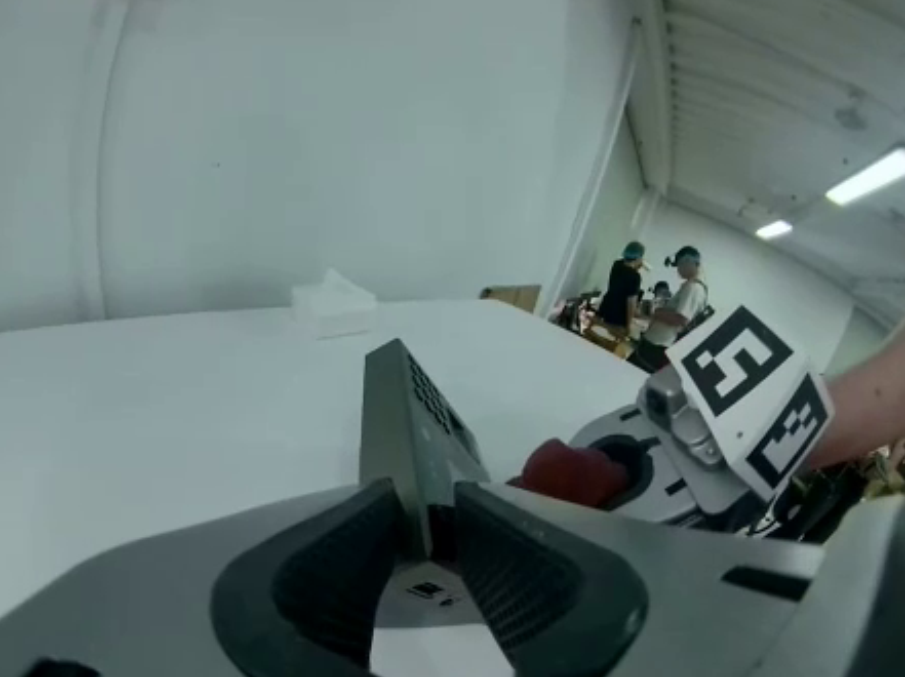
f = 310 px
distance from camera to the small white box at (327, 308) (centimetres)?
About 40.5 centimetres.
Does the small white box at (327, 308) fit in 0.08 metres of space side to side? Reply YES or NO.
NO
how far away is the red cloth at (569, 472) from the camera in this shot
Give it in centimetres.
Maybe 16.4 centimetres.
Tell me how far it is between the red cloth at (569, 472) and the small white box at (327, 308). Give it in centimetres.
I get 34.4 centimetres.
